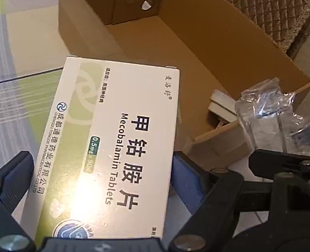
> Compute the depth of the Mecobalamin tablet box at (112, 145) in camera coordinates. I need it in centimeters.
15 centimeters.
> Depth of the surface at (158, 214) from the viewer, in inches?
5 inches.
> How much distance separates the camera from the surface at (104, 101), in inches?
6 inches.
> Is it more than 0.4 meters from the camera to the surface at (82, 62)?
No.
